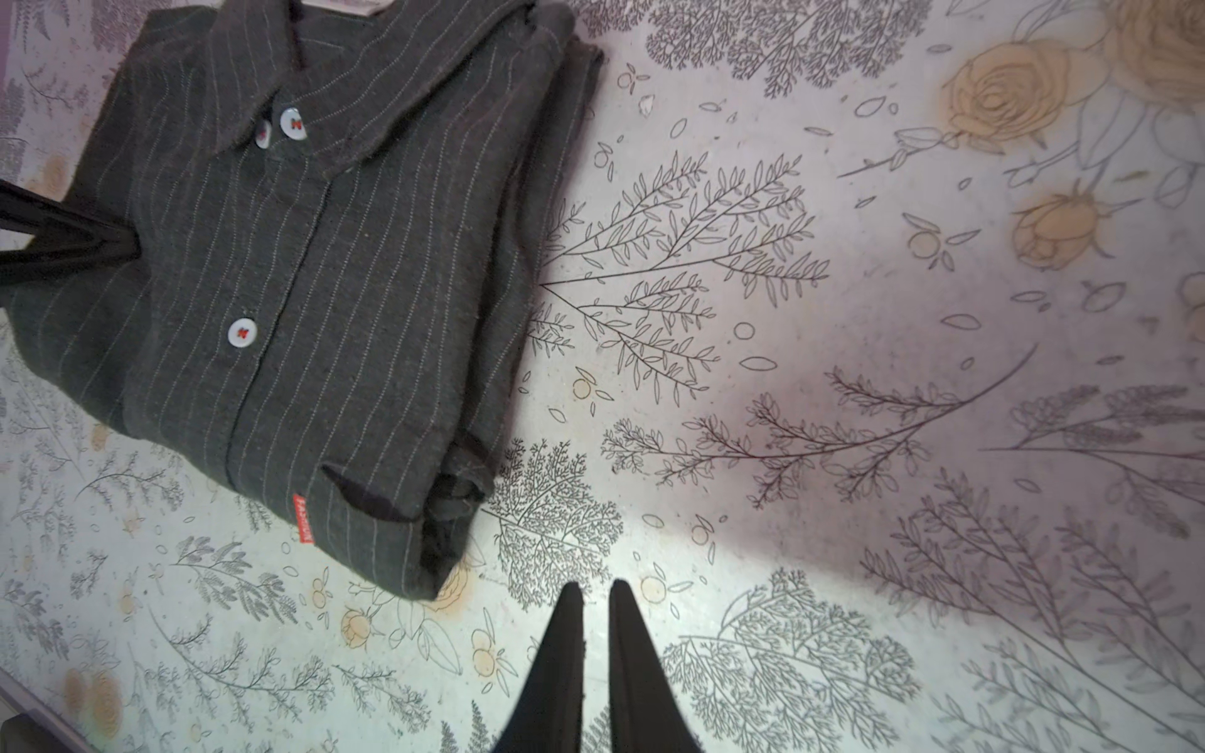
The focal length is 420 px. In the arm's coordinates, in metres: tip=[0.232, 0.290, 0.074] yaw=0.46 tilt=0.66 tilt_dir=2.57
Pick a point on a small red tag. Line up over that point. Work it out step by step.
Small red tag: pixel (302, 519)
Spot straight below the gripper: (657, 531)
Offset right in the picture ≈ -0.136 m
Offset up in the picture ≈ 0.000 m
Picture right, in the arm's axes = (cos(yaw), sin(yaw)) = (cos(0.46), sin(0.46)) = (0.896, 0.444)
Picture up, in the arm's axes = (-sin(yaw), cos(yaw)) = (-0.444, 0.896)
Move = offset right · picture right + offset up · picture up = -0.136 · (0.896, 0.444) + 0.000 · (-0.444, 0.896) = (-0.122, -0.060) m
Target = tip + move = (0.232, 0.290) + (-0.122, -0.060) = (0.110, 0.230) m
Distance to move = √((-0.122)² + (-0.060)²) = 0.136 m
Lined up to begin with (within 0.02 m)? 0.136 ≥ 0.02, so no
